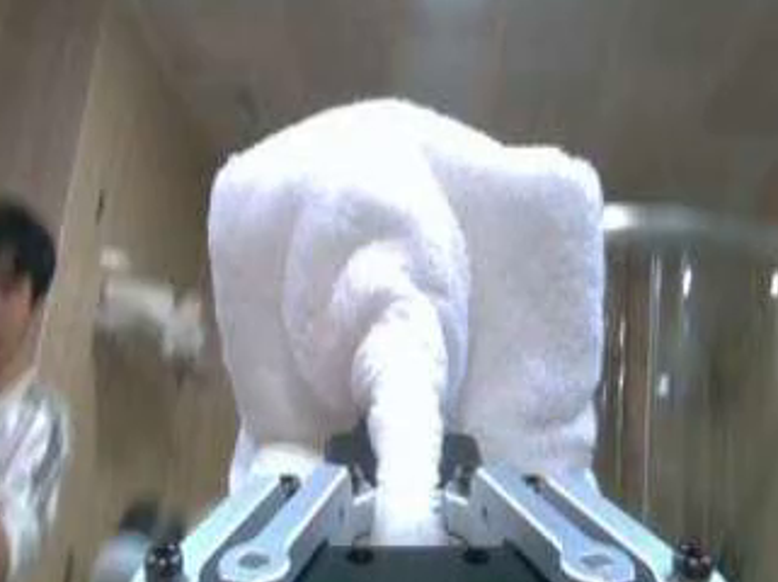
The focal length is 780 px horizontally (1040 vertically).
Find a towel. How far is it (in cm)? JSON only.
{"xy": [408, 297], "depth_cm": 18.7}
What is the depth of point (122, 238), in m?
2.158
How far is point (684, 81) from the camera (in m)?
2.109
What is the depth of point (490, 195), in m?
0.214
